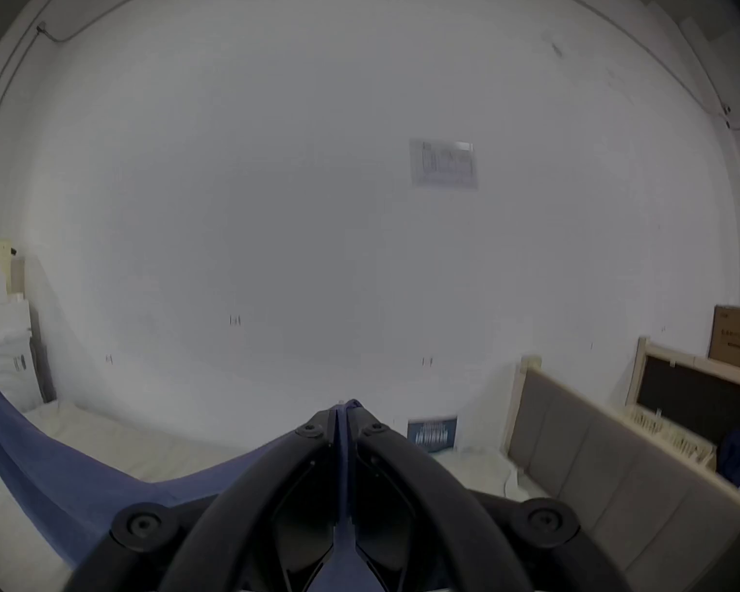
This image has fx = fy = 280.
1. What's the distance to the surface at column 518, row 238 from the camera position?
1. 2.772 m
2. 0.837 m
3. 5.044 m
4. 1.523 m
2. 0.837 m
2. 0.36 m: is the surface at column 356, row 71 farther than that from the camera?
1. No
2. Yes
2. Yes
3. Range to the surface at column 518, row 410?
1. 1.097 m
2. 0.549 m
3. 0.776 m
3. 0.776 m
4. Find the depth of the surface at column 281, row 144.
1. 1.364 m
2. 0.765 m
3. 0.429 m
2. 0.765 m
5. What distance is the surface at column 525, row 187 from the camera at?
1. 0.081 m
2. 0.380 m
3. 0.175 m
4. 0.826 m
4. 0.826 m
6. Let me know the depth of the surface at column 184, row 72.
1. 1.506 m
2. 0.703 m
2. 0.703 m
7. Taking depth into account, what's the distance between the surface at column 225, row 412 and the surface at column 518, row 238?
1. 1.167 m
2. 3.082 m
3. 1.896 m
1. 1.167 m
